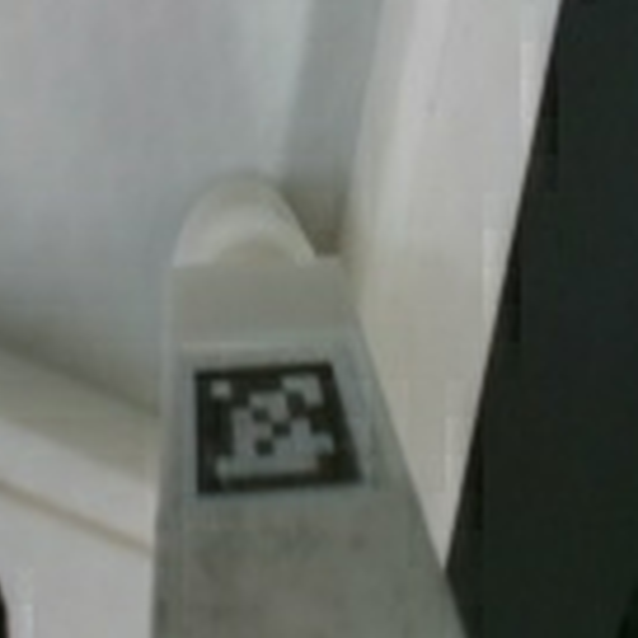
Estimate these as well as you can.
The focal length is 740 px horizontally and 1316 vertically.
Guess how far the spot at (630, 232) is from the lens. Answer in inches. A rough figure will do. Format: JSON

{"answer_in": 7}

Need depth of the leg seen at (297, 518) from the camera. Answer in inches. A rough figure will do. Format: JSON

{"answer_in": 3}

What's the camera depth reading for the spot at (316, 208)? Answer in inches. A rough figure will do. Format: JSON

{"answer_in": 6}

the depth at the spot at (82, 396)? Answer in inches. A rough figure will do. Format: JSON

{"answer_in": 6}

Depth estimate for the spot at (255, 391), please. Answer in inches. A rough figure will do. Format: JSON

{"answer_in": 4}

